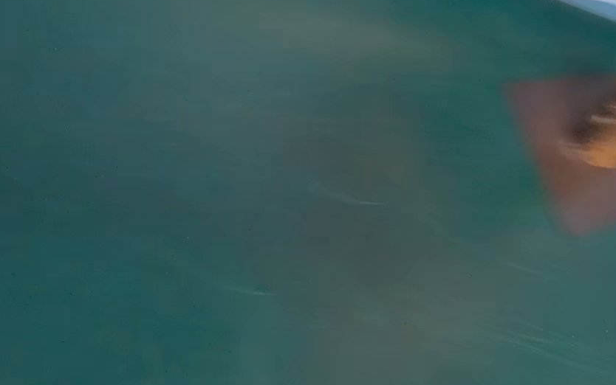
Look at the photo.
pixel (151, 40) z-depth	36.5 centimetres
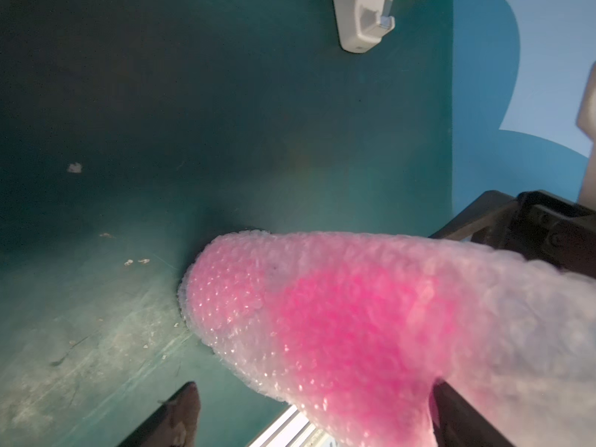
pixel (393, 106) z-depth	35.8 centimetres
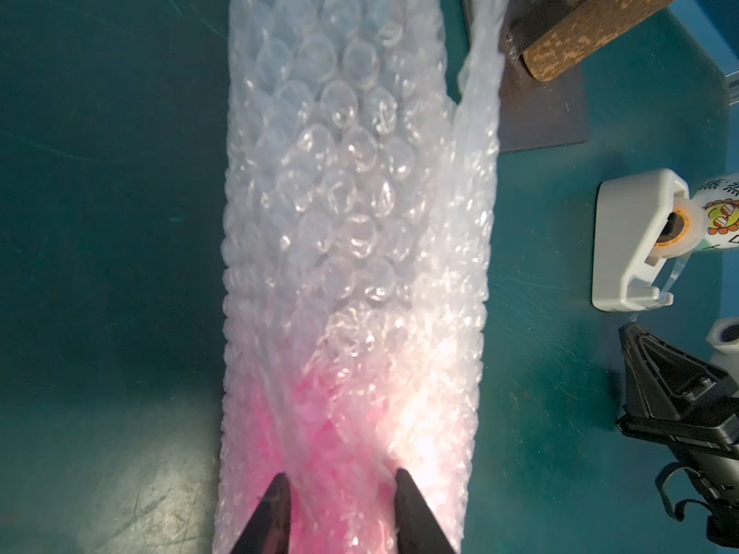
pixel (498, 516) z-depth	24.0 centimetres
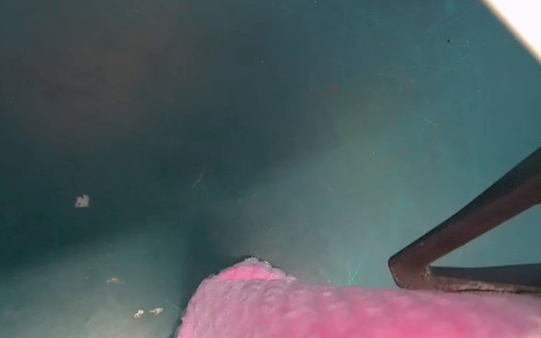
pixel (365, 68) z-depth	25.8 centimetres
